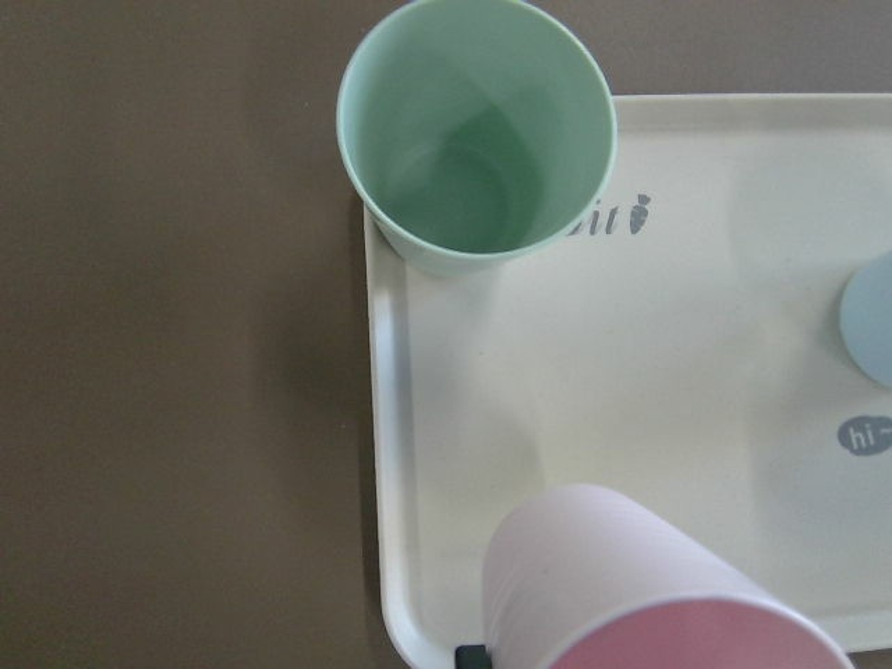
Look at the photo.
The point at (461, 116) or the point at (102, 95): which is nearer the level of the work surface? the point at (102, 95)
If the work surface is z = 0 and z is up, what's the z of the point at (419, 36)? 70 millimetres
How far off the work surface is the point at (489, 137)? 16 millimetres
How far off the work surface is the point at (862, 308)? 15 millimetres
